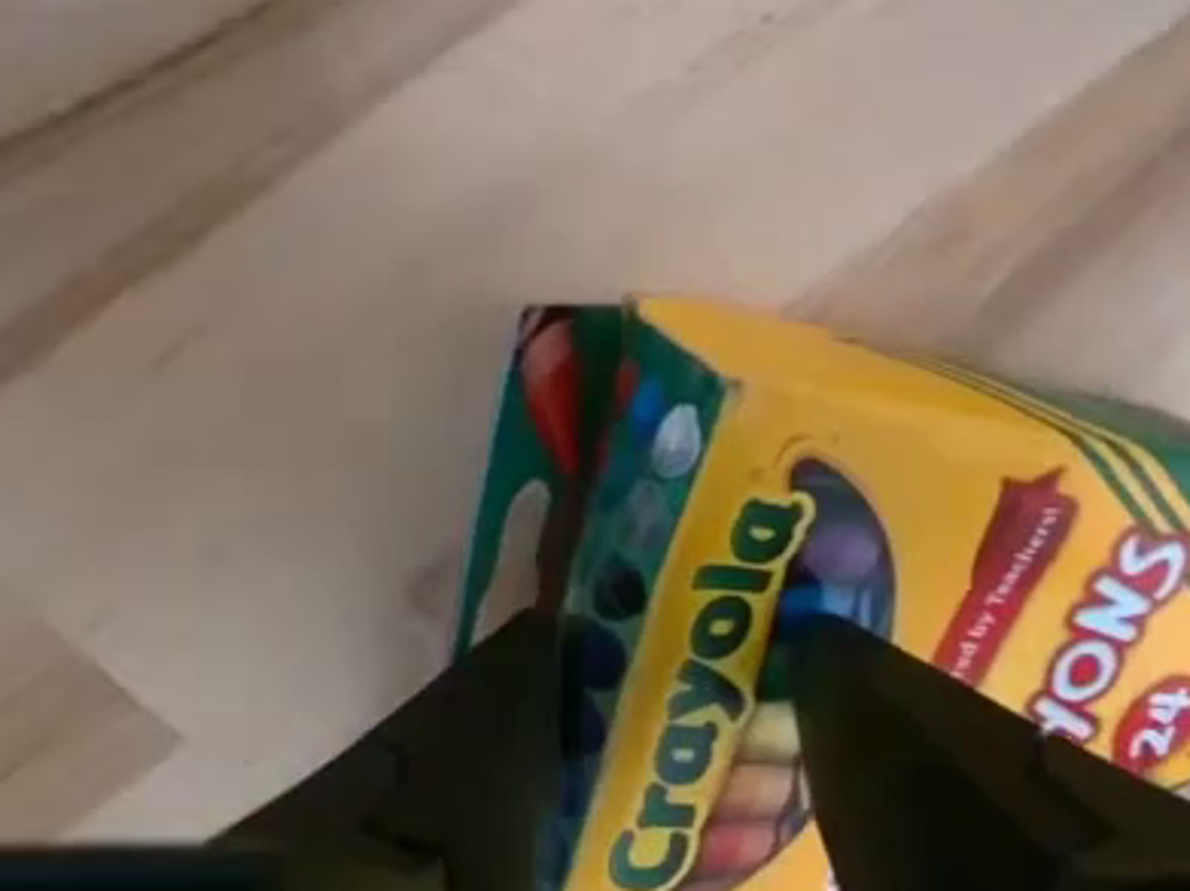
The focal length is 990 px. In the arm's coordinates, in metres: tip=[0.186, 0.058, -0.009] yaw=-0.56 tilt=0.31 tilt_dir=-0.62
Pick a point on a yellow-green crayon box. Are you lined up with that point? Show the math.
Yellow-green crayon box: at (920, 618)
Going straight down, the gripper lands at: (683, 661)
Gap right in the image ≈ 0.021 m
Gap up in the image ≈ 0.007 m
Image right, in the arm's axes = (cos(yaw), sin(yaw)) = (cos(-0.56), sin(-0.56)) = (0.847, -0.531)
Image up, in the arm's axes = (-sin(yaw), cos(yaw)) = (0.531, 0.847)
Move = gap right × image right + gap up × image up = 0.021 × (0.847, -0.531) + 0.007 × (0.531, 0.847) = (0.022, -0.005) m
Goal = tip + move = (0.186, 0.058) + (0.022, -0.005) = (0.208, 0.053) m
Length of the move = √(0.022² + (-0.005)²) = 0.023 m
Lined up (within 0.02 m)? 0.023 ≥ 0.02, so no
